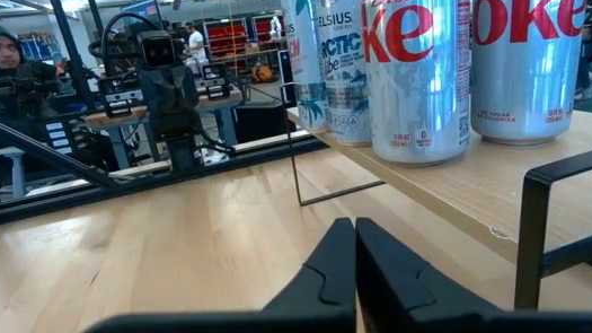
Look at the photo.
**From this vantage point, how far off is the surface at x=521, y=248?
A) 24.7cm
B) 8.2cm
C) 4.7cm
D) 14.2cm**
D

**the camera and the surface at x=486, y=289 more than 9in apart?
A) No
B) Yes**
B

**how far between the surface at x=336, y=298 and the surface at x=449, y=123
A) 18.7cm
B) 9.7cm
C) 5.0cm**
A

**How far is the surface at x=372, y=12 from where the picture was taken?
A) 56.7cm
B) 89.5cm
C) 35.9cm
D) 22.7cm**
D

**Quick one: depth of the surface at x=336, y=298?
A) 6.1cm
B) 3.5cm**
A

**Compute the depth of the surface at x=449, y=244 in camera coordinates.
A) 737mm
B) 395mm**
B

